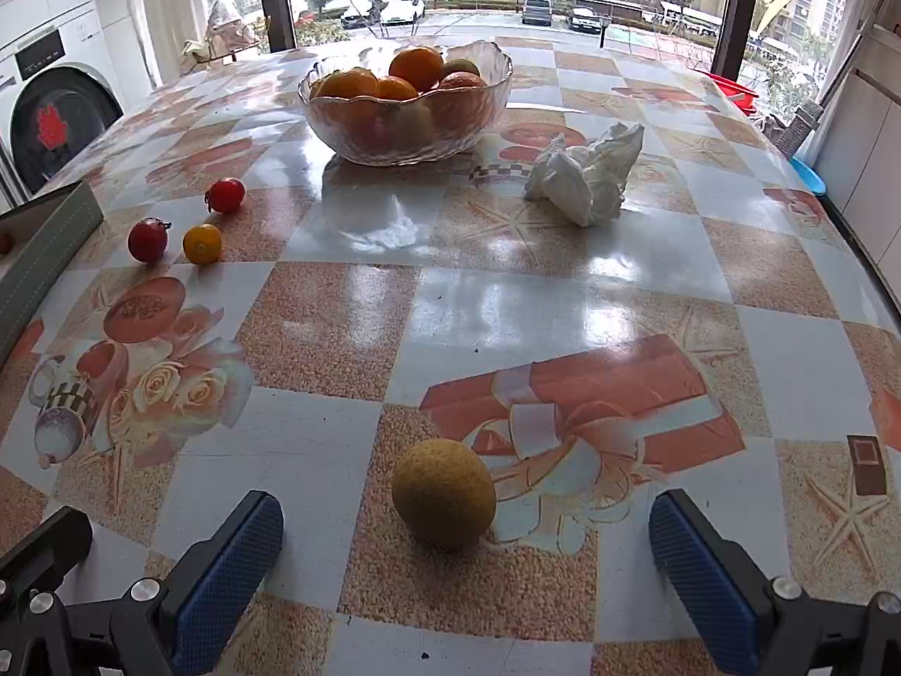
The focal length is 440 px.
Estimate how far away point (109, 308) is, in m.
0.16
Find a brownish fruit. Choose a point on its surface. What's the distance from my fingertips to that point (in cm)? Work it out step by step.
Where the fingertips would meet: at (466, 493), depth: about 12.9 cm
Brownish fruit: at (441, 484), depth: about 9.5 cm
Forward = object depth - fingertip depth = 9.5 - 12.9 = -3.4 cm
Right of the fingertips: about -0.6 cm
Down from the fingertips: about -1.2 cm
Straight-line distance = sqrt(forward^2 + right^2 + down^2) = sqrt((-3.4)^2 + (-0.6)^2 + (-1.2)^2) = 3.7 cm
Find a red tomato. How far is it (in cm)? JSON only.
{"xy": [149, 235], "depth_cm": 17.0}
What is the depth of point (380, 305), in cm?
15.7
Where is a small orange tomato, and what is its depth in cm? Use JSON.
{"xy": [200, 241], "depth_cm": 16.6}
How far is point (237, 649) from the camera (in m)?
0.09
